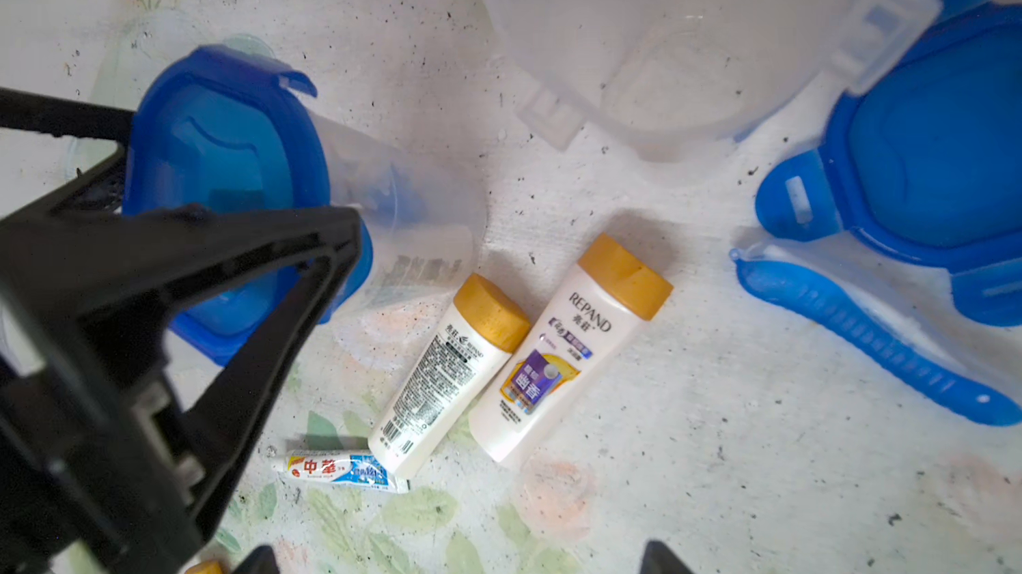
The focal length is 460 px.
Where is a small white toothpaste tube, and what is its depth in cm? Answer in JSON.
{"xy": [352, 468], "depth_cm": 30.8}
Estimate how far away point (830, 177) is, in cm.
18.8
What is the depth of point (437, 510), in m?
0.30
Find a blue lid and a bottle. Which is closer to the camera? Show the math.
Blue lid: at (225, 138), depth ≈ 13.6 cm
Bottle: at (484, 323), depth ≈ 24.2 cm
Comparison: 13.6 < 24.2
Answer: blue lid
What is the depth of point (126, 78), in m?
0.38
